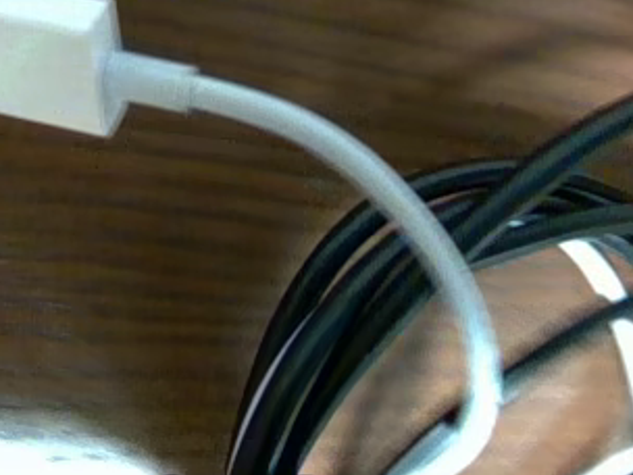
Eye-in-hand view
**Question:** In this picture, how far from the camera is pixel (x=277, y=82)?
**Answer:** Around 8.9 centimetres

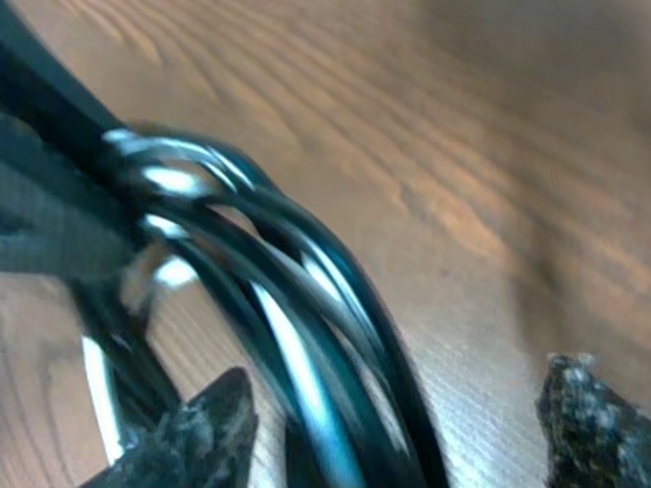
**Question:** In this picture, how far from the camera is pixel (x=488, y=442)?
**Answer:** Around 23.8 centimetres

